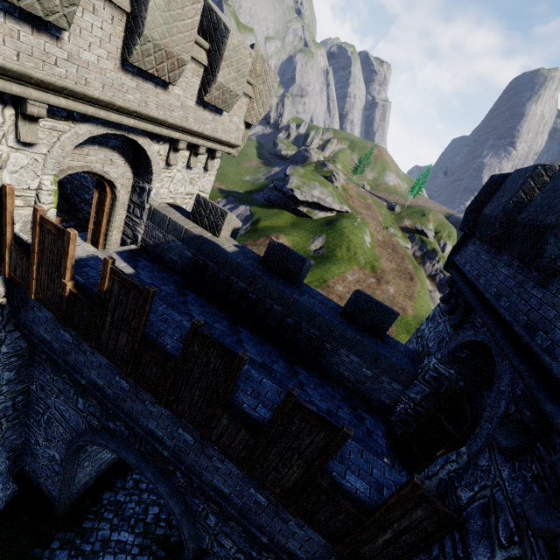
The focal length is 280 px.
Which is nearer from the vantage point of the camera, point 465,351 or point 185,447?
point 185,447

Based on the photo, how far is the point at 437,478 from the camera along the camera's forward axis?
4.46m

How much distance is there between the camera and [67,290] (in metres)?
5.69

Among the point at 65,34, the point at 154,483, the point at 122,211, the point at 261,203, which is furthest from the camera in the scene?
the point at 261,203

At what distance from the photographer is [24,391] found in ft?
30.2

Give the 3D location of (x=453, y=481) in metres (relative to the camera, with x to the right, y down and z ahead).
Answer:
(2.68, 3.11, 4.32)

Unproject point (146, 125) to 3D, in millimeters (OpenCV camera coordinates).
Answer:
(-3513, -4066, 7371)

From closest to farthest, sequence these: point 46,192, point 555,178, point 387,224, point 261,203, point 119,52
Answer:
point 555,178 → point 119,52 → point 46,192 → point 261,203 → point 387,224

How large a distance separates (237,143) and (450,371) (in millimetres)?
10415

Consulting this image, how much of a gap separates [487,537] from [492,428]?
138 cm

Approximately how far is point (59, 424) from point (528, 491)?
38.7 feet

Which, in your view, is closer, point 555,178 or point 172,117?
point 555,178

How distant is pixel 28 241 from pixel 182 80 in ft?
18.1

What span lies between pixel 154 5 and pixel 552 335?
866 cm

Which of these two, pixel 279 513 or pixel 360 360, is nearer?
pixel 279 513

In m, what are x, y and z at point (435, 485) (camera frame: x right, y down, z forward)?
(2.48, 3.27, 4.46)

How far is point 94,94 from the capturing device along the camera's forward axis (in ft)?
19.1

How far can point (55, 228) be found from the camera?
5398 millimetres

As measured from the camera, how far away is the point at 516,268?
5.26m

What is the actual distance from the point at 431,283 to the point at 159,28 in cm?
5411

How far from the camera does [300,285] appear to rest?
8.98 metres

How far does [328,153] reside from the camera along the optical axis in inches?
3029

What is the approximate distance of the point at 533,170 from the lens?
5.83 meters
